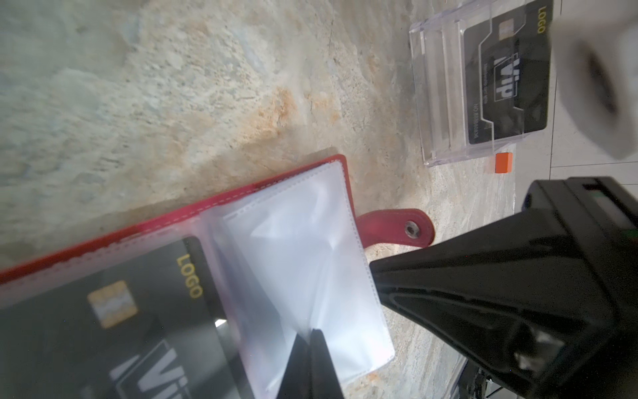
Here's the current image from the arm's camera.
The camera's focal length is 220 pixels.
- If you stretched a string from the point at 107,364 straight to the point at 139,137, how long would it be? Use a full sentence.
- Going straight from the point at 107,364 to the point at 139,137 covers 6.5 centimeters.
- I'd like to know the distance between the point at 512,35 and the point at 498,92. Use a full sentence.
- The actual distance between the point at 512,35 and the point at 498,92 is close to 3.6 centimeters.
- Depth ordering question: the point at 139,137 in front of the point at 512,35 relative to the camera? Return a boolean.
- True
- How far does the point at 183,211 lie from the point of view of this shot? Use a full sentence.
- The point at 183,211 has a depth from the camera of 8.0 centimeters.
- please estimate depth for the point at 498,92
Use a full sentence.
- The camera is separated from the point at 498,92 by 18.3 centimeters.
- Distance of the point at 469,153 from the lens? Use a full sentence.
- Looking through the camera, the point at 469,153 is about 20.2 centimeters away.
- In this picture, how far from the camera is the point at 45,172? Use a full sentence.
- The z-distance from the camera to the point at 45,172 is 5.9 centimeters.
- Under 4 centimeters from the camera, the point at 107,364? Return a boolean.
- False
